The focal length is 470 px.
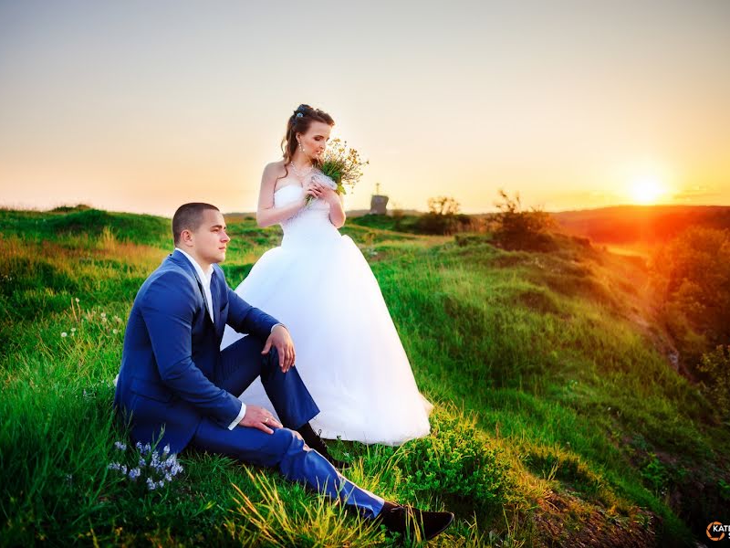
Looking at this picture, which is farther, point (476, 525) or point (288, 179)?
point (288, 179)

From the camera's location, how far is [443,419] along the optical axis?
18.9 ft

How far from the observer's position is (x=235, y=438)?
3399mm

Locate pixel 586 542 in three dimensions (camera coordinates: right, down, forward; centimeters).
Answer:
(238, 289, 510)

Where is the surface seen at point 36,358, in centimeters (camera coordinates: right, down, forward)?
(-382, 98, 541)

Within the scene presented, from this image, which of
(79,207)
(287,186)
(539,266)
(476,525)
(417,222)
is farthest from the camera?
(417,222)

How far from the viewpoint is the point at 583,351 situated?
10.9 meters

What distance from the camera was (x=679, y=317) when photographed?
60.7 feet

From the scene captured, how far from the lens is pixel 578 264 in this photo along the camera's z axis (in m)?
16.6

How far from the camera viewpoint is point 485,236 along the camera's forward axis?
1937cm

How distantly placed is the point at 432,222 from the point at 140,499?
30.0m

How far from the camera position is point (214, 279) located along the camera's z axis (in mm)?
3861

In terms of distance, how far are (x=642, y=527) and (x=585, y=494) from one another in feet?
3.22

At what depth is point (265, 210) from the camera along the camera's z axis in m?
5.63

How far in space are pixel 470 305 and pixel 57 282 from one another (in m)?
8.49

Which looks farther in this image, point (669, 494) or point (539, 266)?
point (539, 266)

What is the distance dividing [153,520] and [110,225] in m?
16.2

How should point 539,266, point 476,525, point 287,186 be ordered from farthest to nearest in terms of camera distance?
1. point 539,266
2. point 287,186
3. point 476,525

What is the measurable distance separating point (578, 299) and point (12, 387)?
13.5m

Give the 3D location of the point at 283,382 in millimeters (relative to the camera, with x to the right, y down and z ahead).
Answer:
(-671, 887, 3843)

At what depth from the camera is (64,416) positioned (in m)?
3.40

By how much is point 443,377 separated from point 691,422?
6.27 m

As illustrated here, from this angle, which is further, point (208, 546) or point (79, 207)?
point (79, 207)
